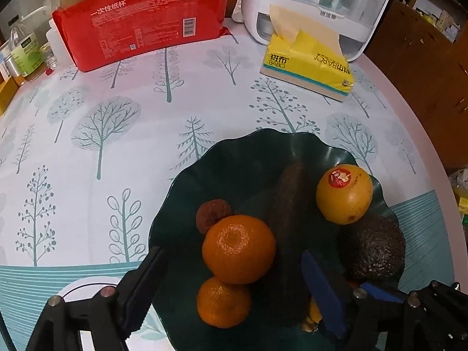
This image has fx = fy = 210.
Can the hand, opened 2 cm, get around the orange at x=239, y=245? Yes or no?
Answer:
no
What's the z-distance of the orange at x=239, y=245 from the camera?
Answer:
4.6 in
